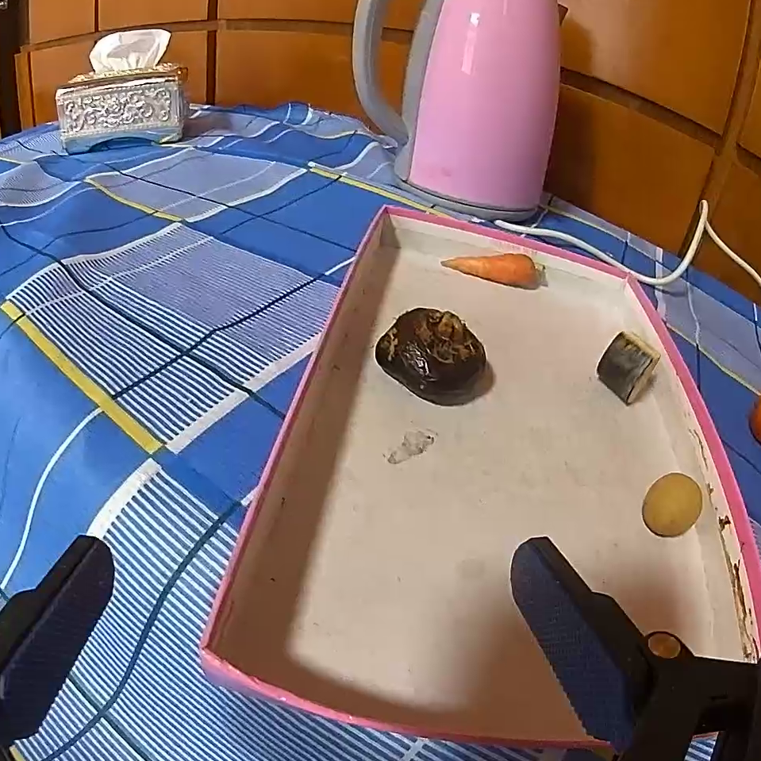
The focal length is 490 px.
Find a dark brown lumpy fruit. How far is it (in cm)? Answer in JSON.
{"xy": [427, 350], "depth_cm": 20.3}
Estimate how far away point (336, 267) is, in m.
0.31
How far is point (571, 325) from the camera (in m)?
0.28
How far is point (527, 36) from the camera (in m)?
0.29
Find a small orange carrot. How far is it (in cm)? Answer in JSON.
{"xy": [511, 267], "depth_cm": 29.3}
